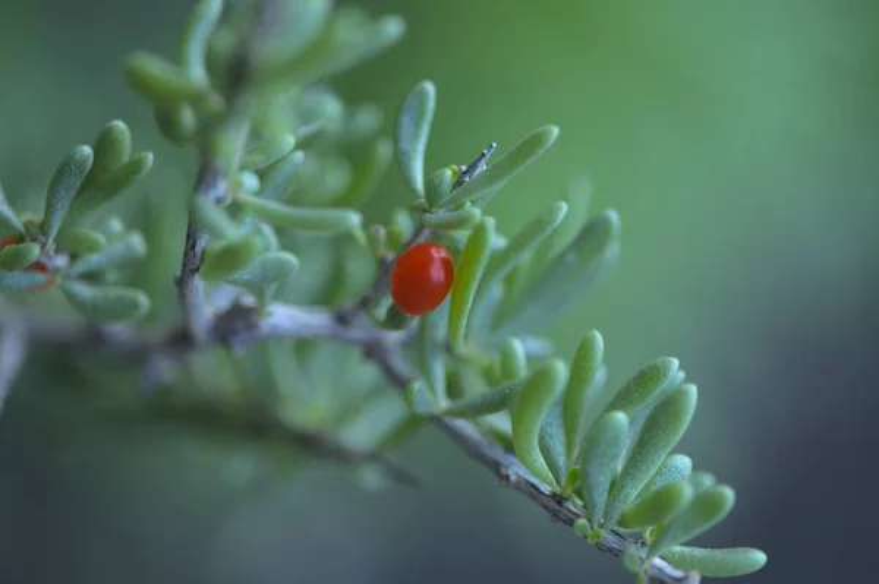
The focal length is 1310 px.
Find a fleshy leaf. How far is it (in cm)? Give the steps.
Position in the image: (582, 391)
Edge pixels: (566, 470), (594, 331)
Span in the image = √((594 - 566)² + (470 - 331)²) = 142 px
Physical span ≈ 1.1 cm
Depth = focal length · physical span / span in the image = 1310 · 1.1 / 142 = 10.1 cm
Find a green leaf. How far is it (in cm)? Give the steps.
Position in the image: (336, 49)
Edge pixels: (260, 82), (402, 19)
Span in the image = √((402 - 260)² + (82 - 19)²) = 155 px
Physical span ≈ 1.2 cm
Depth = focal length · physical span / span in the image = 1310 · 1.2 / 155 = 10.1 cm
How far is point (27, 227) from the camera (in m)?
0.11
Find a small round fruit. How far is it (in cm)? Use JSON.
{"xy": [422, 278], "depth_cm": 10.7}
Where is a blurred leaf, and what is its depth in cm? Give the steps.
Position in the image: (652, 447)
Edge pixels: (607, 520), (692, 385)
Span in the image = √((692 - 607)² + (520 - 385)²) = 160 px
Physical span ≈ 1.2 cm
Depth = focal length · physical span / span in the image = 1310 · 1.2 / 160 = 9.8 cm
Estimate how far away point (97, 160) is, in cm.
10.8
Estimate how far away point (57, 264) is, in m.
0.12
